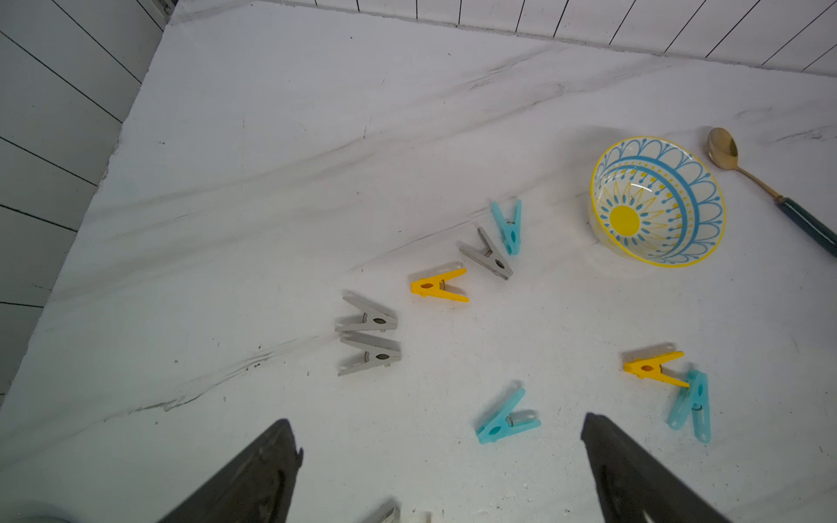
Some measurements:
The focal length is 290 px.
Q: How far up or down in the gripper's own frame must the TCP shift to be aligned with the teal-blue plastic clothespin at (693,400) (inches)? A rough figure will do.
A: down: 5 inches
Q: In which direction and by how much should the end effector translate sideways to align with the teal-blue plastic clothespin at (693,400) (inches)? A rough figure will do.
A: right: 9 inches
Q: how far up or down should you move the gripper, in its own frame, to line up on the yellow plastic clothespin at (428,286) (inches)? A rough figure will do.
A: down: 2 inches
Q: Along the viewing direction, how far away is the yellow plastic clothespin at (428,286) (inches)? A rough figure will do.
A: roughly 11 inches
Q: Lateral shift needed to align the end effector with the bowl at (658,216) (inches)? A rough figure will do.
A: right: 9 inches
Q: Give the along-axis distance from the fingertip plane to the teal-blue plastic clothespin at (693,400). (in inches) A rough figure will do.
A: roughly 5 inches
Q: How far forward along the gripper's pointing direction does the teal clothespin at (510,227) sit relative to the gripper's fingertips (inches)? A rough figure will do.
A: roughly 9 inches
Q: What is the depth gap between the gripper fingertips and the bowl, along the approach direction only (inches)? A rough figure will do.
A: roughly 9 inches
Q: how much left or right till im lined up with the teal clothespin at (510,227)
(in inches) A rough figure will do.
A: right: 3 inches
